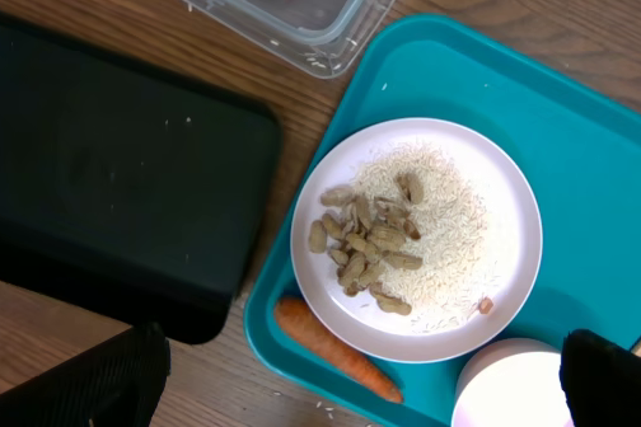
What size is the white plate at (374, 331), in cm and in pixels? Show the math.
Actual size ≈ 18.6 cm
Edge pixels: (291, 240), (541, 240)
Apparent size = 541 − 291 = 250 px
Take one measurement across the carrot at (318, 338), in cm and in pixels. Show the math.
Actual size ≈ 11.5 cm
Edge pixels: (278, 302), (384, 398)
Apparent size = √((384 − 278)² + (398 − 302)²) = 143 px
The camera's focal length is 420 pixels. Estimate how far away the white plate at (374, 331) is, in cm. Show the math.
Depth = focal length × actual size ÷ apparent size = 420 × 18.6 ÷ 250 = 31.2 cm
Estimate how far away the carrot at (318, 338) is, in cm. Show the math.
Depth = focal length × actual size ÷ apparent size = 420 × 11.5 ÷ 143 = 33.8 cm
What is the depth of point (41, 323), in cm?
34.8
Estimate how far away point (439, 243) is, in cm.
31.1
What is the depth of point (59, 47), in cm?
31.7
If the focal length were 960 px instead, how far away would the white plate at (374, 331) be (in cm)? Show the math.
Depth = focal length × actual size ÷ apparent size = 960 × 18.6 ÷ 250 = 71.4 cm
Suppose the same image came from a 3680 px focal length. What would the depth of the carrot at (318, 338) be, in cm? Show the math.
Depth = focal length × actual size ÷ apparent size = 3680 × 11.5 ÷ 143 = 295.9 cm
